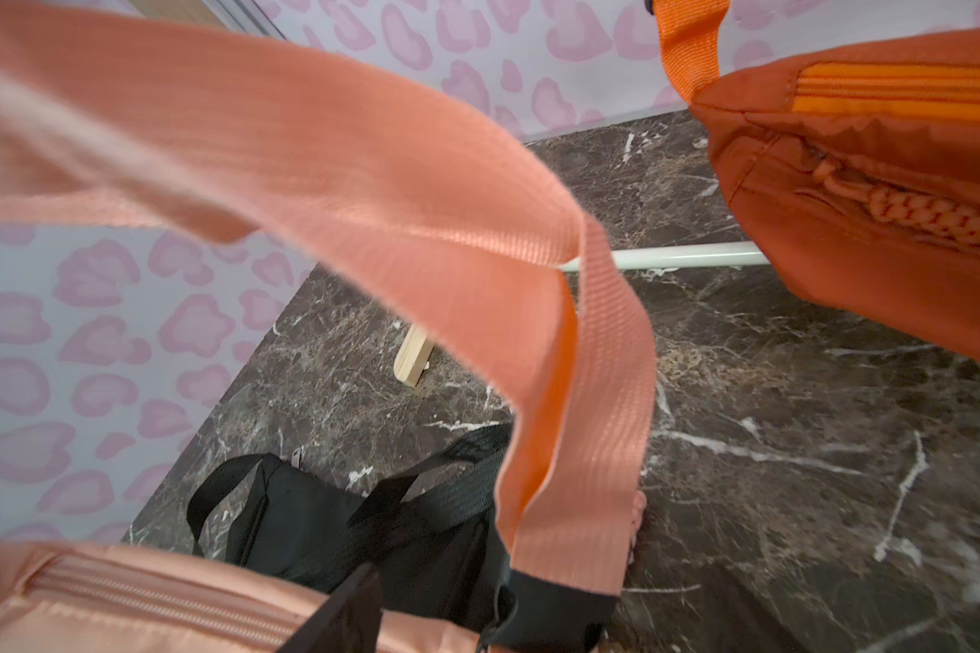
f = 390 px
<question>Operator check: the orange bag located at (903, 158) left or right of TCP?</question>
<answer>Right</answer>
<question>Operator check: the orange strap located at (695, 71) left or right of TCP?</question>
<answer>Right</answer>
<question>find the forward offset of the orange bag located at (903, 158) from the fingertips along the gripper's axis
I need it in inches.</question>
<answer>Around 4.1in</answer>
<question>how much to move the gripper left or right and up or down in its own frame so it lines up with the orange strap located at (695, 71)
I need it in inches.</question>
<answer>3.0in right, 4.5in up</answer>
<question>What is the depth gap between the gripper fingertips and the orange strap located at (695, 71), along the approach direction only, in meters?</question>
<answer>Around 0.177m</answer>
